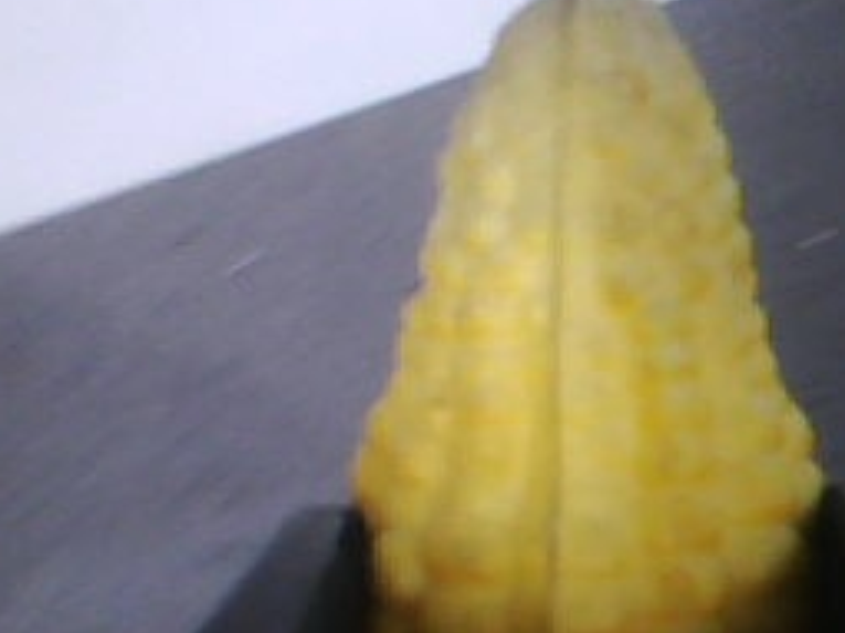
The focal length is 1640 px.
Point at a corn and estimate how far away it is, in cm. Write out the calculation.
Location: (584, 472)
Edges: (366, 517), (803, 517)
Apparent span = 803 − 366 = 437 px
Real span ≈ 3.0 cm
Depth = focal length × real span ÷ apparent span = 1640 × 3.0 ÷ 437 = 11.3 cm
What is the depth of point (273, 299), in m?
0.572
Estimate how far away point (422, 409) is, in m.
0.110
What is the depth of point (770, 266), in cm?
50.8
